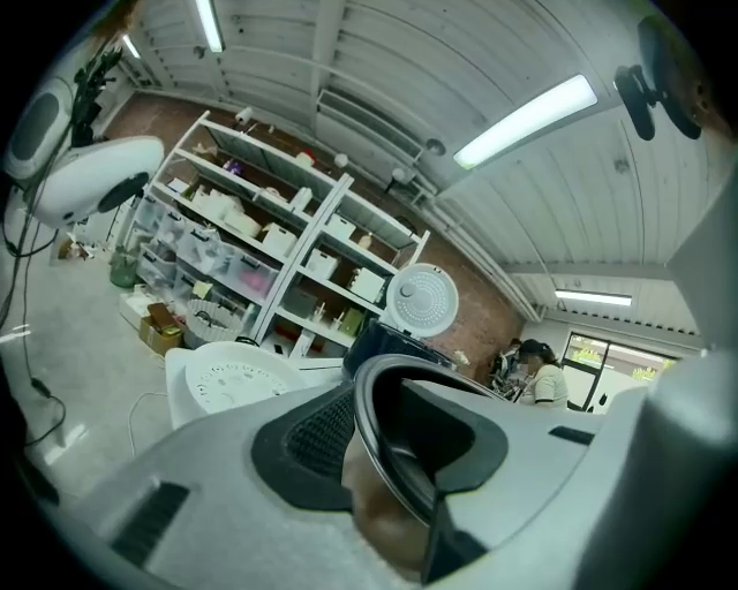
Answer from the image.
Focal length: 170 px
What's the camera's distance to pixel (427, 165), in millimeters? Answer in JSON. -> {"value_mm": 1832}
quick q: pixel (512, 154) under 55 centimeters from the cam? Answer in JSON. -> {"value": false}
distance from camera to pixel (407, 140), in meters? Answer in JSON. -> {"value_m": 1.409}
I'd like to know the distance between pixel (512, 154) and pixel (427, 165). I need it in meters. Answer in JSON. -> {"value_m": 1.064}
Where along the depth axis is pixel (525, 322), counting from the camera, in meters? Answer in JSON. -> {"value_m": 3.511}
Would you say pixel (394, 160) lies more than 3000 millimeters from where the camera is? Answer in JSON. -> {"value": false}
